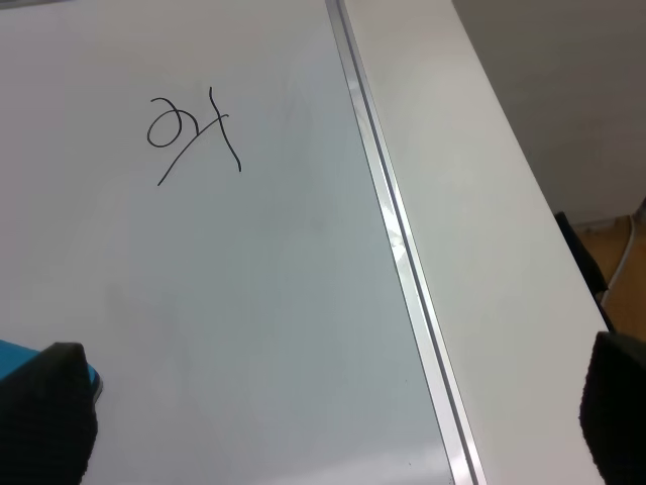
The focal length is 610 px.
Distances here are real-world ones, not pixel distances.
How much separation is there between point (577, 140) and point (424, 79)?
1.981 ft

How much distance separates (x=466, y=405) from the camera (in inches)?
15.79

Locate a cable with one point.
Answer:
(624, 260)

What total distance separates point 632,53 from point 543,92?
5.20 inches

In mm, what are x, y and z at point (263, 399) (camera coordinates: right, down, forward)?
(-40, 102, 403)

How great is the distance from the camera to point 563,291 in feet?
1.492

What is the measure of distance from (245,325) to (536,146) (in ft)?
2.690

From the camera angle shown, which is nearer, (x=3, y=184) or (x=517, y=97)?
(x=3, y=184)

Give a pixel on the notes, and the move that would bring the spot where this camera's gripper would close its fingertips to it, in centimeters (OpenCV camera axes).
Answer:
[192, 131], offset (-12.2, -13.0, 43.5)

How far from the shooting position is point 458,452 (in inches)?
15.10

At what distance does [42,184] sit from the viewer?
0.517 meters

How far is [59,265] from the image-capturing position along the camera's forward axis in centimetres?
46.8

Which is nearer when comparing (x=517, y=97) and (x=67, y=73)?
(x=67, y=73)

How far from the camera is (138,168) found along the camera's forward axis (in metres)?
0.529

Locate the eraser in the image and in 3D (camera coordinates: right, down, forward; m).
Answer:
(12, 357), at (-0.205, 0.074, 0.406)

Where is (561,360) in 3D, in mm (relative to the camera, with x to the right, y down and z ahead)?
(161, 79, 421)

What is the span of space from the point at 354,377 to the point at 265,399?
6.1 cm

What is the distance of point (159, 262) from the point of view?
1.541ft

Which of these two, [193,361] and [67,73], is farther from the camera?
[67,73]

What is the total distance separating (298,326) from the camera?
0.436 metres
